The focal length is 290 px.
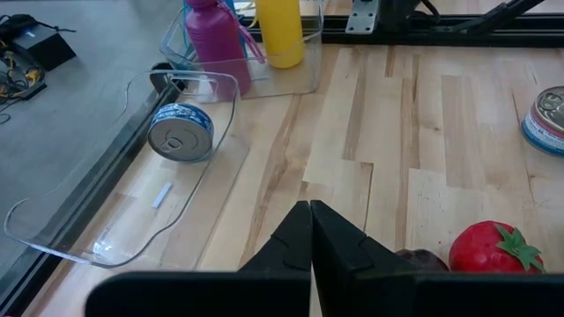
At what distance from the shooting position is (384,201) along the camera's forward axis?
34.3 cm

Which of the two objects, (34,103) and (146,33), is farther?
(146,33)

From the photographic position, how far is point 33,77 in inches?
92.98

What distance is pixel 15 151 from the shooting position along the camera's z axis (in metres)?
1.871

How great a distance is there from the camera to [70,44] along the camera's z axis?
8.877ft

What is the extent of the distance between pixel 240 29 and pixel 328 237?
0.427 m

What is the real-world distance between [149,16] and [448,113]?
3.197 m

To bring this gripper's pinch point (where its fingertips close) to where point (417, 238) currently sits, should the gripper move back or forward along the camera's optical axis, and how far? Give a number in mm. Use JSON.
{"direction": "forward", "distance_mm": 202}

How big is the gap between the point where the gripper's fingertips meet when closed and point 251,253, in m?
0.241

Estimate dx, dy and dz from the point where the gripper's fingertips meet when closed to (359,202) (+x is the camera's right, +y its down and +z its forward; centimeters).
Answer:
(8.1, 3.2, 23.8)

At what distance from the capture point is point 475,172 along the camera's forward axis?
34.9 centimetres

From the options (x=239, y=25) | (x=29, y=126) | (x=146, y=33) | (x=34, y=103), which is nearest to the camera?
(x=239, y=25)

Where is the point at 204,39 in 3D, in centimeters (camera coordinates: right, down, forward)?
(-11.4, -17.5, 40.8)

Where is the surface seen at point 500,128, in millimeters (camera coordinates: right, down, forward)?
(293, -45, 382)

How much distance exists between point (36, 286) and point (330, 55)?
1.816 feet

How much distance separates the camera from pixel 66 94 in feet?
7.201

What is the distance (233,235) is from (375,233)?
0.166 metres

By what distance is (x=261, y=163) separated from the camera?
0.406m

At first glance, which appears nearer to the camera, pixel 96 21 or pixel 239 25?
pixel 239 25

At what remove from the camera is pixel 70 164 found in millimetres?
1726

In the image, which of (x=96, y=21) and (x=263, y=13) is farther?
(x=96, y=21)

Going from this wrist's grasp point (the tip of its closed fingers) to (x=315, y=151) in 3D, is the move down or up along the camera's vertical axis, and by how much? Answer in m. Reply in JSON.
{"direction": "up", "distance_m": 0.032}

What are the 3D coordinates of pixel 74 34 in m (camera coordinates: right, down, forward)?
(-2.093, -1.261, 2.813)

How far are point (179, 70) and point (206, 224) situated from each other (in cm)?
26.1

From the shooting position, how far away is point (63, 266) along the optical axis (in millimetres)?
352

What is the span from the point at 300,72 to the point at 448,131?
0.823ft

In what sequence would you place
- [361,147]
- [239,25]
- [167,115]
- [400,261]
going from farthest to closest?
1. [239,25]
2. [361,147]
3. [167,115]
4. [400,261]
